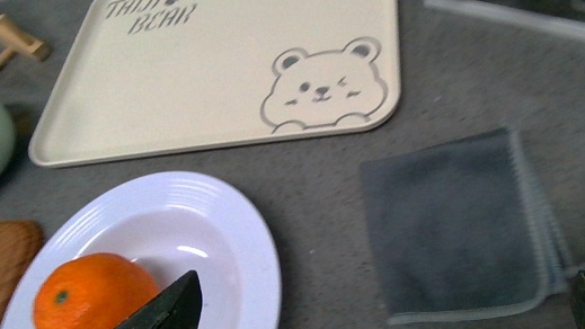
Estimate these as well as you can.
[request] Without any mirroring error, which side of the gripper does the orange at (x=95, y=290) show up on in the camera image, left or right?
[reply] left
[request] Pulling the plate at (x=177, y=222) toward the side edge of the photo it's farthest from: left or right?
[reply] right
